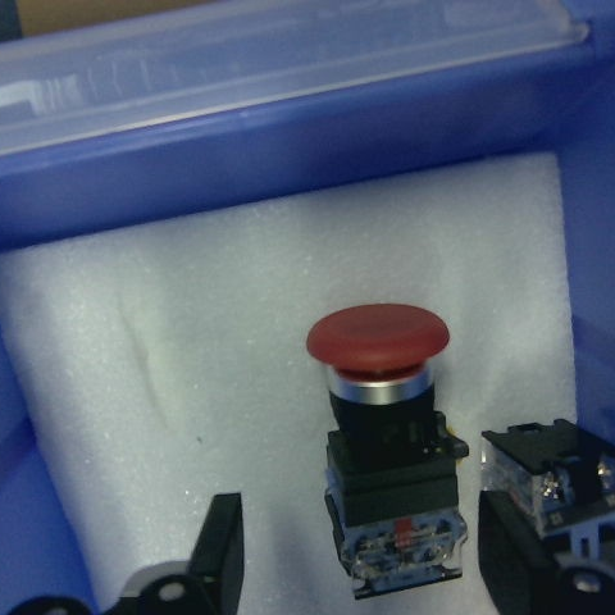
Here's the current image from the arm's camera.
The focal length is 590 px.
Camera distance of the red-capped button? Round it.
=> Somewhere near 15 centimeters.
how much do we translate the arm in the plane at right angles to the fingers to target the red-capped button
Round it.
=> 0 centimeters to the right and 5 centimeters up, roughly.
